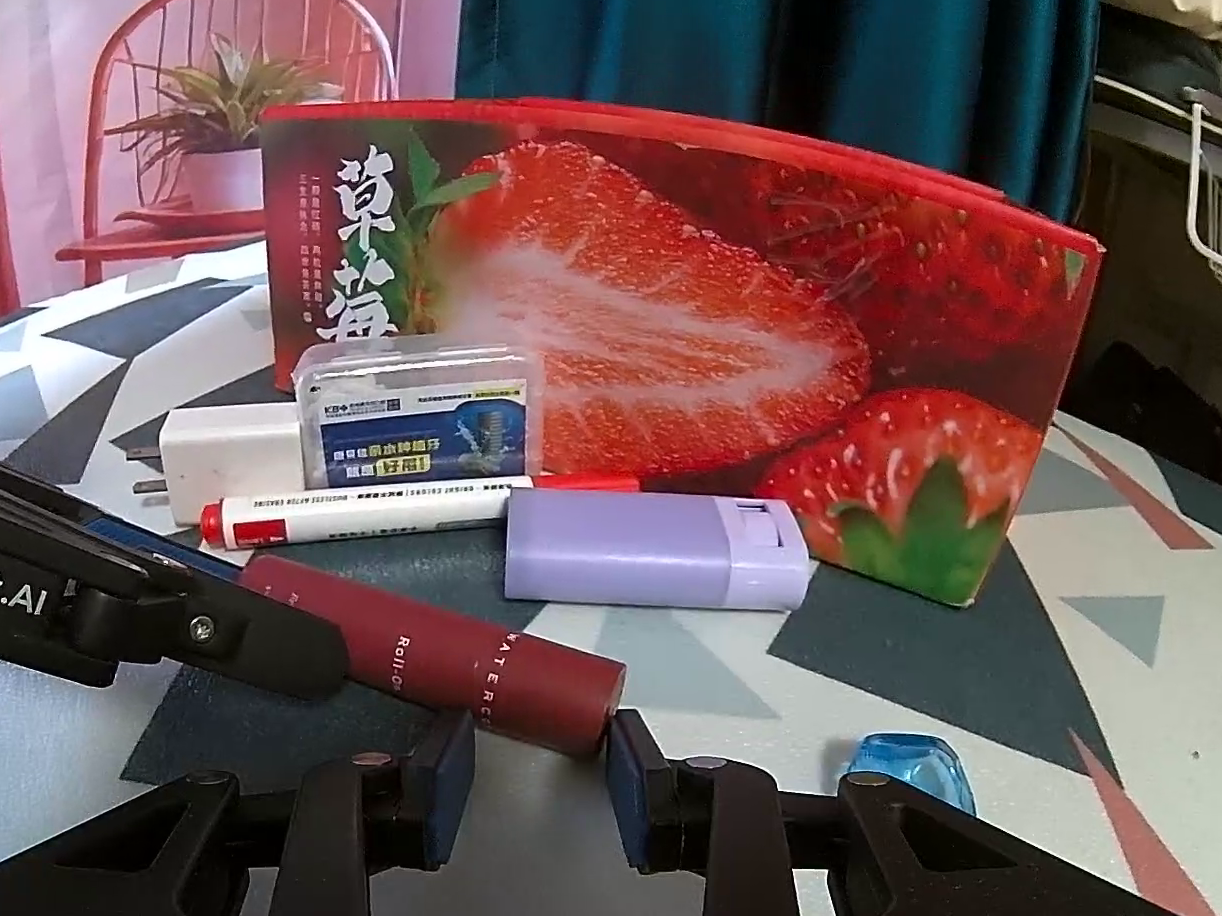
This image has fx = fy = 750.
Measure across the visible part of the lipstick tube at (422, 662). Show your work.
Physical size ≈ 2.2 cm
Endpoints: (410, 700), (440, 608)
Size in pixels = √((440 - 410)² + (700 - 608)²) = 97 px
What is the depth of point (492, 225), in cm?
23.5
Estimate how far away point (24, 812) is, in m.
0.140
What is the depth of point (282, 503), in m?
0.224
